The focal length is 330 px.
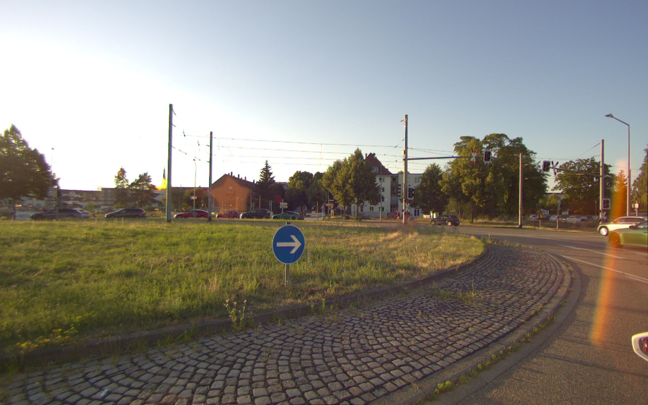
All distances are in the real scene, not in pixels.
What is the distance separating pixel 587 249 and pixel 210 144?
30.7 metres

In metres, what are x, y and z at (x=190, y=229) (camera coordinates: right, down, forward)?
(-5.53, 0.96, 13.48)

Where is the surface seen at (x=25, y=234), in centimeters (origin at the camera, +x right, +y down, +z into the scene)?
(-946, 88, 1043)

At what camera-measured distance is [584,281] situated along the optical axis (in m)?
7.04

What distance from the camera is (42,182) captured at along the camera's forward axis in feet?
186

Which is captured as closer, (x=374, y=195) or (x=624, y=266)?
(x=624, y=266)

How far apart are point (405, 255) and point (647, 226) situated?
13.1 m

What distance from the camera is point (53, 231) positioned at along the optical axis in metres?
11.3

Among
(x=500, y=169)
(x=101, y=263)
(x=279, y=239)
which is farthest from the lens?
(x=500, y=169)

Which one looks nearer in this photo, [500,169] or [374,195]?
[500,169]

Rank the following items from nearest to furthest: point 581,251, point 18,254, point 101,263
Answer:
point 101,263 → point 18,254 → point 581,251

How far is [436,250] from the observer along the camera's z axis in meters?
9.65

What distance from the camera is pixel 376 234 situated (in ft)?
49.9

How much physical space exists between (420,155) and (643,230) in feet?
48.2

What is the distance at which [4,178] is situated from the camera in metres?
55.6

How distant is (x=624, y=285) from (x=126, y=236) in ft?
43.0

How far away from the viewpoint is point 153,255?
7.59 meters

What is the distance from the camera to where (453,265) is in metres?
7.52

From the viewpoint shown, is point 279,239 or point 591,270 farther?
point 591,270

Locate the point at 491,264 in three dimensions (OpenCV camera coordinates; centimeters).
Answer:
(412, 142, 827)

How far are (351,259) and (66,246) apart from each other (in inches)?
292

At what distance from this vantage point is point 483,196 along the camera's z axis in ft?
146

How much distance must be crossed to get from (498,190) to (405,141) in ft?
95.2
